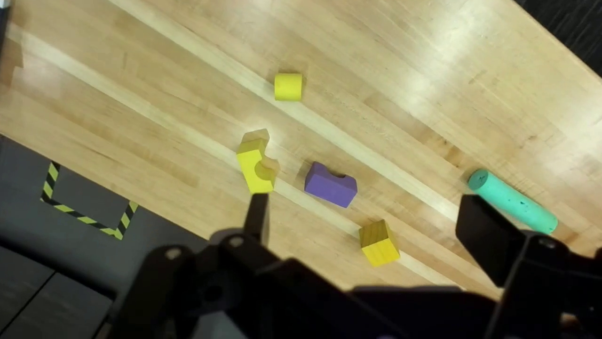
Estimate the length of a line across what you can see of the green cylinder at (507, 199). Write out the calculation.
True size ≈ 16.8 cm
Edge pixels: (471, 175), (554, 230)
Size in pixels = √((554 - 471)² + (230 - 175)²) = 100 px
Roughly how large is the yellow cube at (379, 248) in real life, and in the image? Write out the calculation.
True size ≈ 7.4 cm
Edge pixels: (368, 223), (386, 263)
Size in pixels = √((386 - 368)² + (263 - 223)²) = 44 px
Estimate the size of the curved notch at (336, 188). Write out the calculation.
True size ≈ 8.1 cm
Edge pixels: (307, 175), (354, 196)
Size in pixels = √((354 - 307)² + (196 - 175)²) = 51 px
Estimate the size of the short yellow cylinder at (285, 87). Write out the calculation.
True size ≈ 3.8 cm
Edge pixels: (274, 87), (303, 87)
Size in pixels = 303 - 274 = 29 px
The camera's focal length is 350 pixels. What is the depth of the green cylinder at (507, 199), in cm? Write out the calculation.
Distance = focal length × true size / size in pixels = 350 × 16.8 / 100 = 58.8 cm
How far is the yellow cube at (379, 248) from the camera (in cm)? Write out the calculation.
Distance = focal length × true size / size in pixels = 350 × 7.4 / 44 = 58.9 cm
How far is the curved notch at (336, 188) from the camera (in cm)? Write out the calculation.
Distance = focal length × true size / size in pixels = 350 × 8.1 / 51 = 55.6 cm
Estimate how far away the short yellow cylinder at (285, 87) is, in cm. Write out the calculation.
Distance = focal length × true size / size in pixels = 350 × 3.8 / 29 = 45.9 cm
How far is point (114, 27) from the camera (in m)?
0.470
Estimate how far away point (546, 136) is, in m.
0.516
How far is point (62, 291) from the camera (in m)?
2.185
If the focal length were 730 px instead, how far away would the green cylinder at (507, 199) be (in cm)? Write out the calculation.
Distance = focal length × true size / size in pixels = 730 × 16.8 / 100 = 122.6 cm
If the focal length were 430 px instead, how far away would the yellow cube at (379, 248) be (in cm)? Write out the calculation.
Distance = focal length × true size / size in pixels = 430 × 7.4 / 44 = 72.3 cm
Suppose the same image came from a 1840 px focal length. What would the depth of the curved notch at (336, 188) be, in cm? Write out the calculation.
Distance = focal length × true size / size in pixels = 1840 × 8.1 / 51 = 292.2 cm
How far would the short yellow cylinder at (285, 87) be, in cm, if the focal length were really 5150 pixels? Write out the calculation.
Distance = focal length × true size / size in pixels = 5150 × 3.8 / 29 = 674.8 cm
